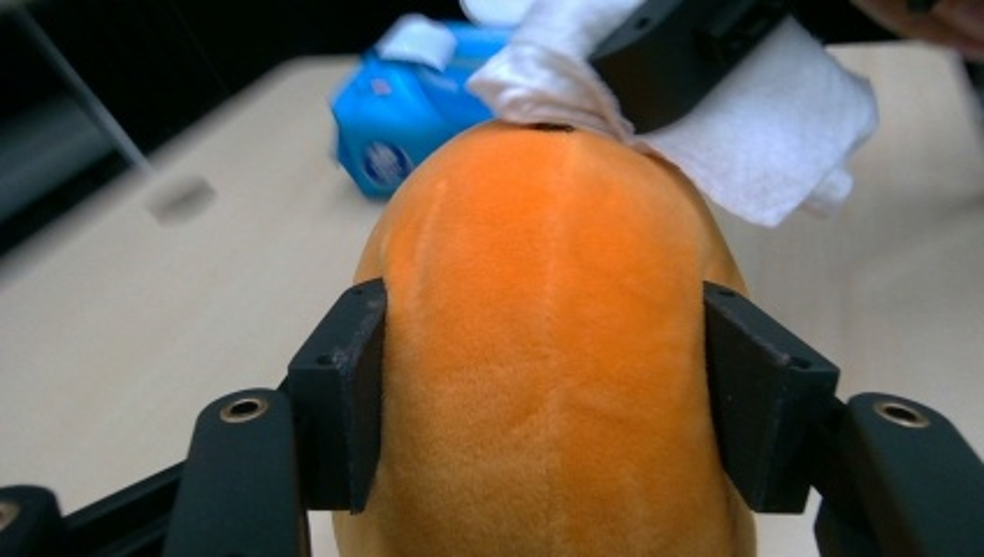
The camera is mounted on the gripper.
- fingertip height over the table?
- I'd estimate 4.0 in.
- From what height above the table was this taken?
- The camera is at 7.4 in.
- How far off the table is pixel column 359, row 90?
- Its height is 2.7 in.
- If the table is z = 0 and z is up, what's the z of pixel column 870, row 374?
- It's 0.0 in up.
